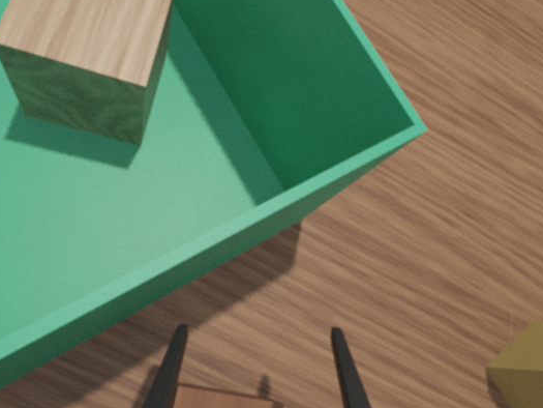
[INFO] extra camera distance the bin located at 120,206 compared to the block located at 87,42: 2.6 cm
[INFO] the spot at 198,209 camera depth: 14.0 cm
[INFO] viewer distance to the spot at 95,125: 13.2 cm
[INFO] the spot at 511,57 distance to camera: 22.1 cm
